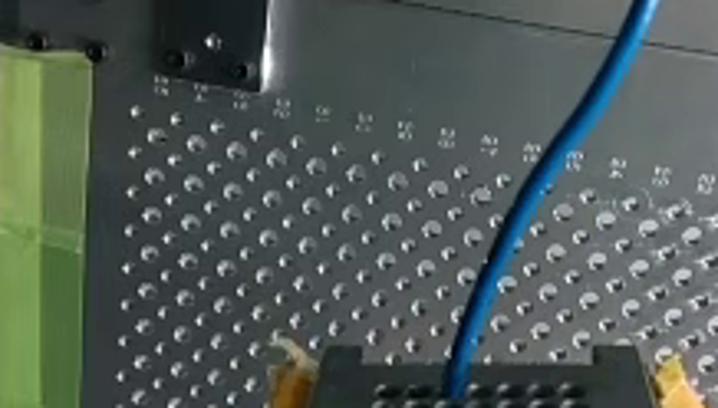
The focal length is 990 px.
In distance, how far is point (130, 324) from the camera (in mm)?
525

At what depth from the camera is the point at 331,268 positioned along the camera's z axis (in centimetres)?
49.0

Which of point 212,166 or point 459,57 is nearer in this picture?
point 459,57

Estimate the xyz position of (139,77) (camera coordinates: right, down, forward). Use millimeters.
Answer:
(-103, -60, 491)

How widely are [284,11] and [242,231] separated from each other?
0.109m

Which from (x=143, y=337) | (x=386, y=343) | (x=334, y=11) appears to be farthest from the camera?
(x=143, y=337)

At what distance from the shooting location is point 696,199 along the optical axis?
438mm

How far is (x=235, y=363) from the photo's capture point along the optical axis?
516 millimetres

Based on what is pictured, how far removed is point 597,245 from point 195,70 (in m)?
0.204

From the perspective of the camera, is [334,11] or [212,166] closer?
[334,11]

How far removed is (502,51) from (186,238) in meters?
0.183

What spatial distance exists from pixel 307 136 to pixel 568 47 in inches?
5.07

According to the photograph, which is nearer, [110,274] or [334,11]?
[334,11]

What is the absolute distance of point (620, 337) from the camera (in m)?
0.461

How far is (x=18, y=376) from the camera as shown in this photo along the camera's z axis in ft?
1.801

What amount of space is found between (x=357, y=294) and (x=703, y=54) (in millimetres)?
198

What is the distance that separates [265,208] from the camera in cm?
49.1

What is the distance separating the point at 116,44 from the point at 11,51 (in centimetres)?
5.3

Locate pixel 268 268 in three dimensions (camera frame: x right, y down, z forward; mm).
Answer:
(-45, 32, 498)

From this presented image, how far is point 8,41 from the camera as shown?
50.5 centimetres

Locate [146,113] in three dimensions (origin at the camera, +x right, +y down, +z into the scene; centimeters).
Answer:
(-10.1, -4.3, 49.5)

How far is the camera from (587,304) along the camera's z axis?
0.464 m

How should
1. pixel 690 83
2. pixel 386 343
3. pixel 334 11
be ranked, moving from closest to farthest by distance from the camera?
pixel 690 83
pixel 334 11
pixel 386 343
